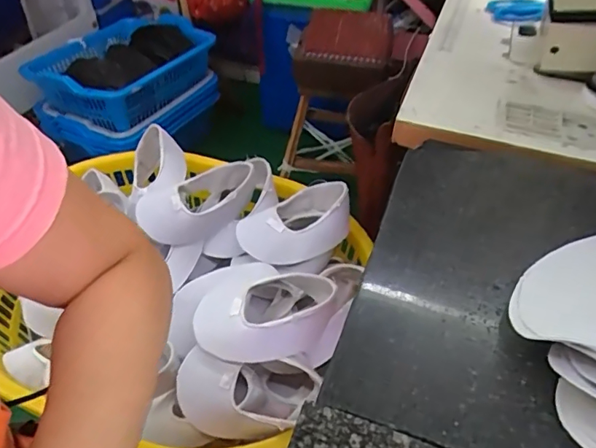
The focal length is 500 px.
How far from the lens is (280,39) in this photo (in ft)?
5.700

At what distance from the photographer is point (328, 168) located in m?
1.499

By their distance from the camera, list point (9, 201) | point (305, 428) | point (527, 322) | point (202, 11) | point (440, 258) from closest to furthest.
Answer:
point (9, 201), point (305, 428), point (527, 322), point (440, 258), point (202, 11)

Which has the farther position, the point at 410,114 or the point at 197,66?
the point at 197,66

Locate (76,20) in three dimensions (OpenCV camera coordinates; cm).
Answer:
(-75.6, -69.2, 168.8)

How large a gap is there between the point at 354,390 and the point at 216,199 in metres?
0.511

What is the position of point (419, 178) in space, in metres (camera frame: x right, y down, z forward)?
(0.128, -0.048, 0.524)

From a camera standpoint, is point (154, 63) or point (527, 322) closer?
point (527, 322)

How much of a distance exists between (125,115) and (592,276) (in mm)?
1343

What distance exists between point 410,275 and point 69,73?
135.1 centimetres

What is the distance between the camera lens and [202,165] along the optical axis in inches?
34.22

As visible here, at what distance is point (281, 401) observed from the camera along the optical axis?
62.1 centimetres

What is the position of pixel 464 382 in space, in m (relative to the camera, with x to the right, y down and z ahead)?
(0.119, 0.113, 0.353)

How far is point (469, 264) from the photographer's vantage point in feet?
1.455

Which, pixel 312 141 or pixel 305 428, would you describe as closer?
pixel 305 428

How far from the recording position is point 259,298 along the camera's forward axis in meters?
0.712

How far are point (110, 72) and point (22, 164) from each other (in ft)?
4.281

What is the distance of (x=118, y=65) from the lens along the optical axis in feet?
4.702

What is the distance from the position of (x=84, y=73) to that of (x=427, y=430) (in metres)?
1.436

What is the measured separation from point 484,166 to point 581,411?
0.277 meters

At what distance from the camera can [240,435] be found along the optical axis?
57.3 cm

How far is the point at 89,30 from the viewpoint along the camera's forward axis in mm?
1891

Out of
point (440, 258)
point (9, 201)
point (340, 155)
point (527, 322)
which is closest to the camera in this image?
point (9, 201)
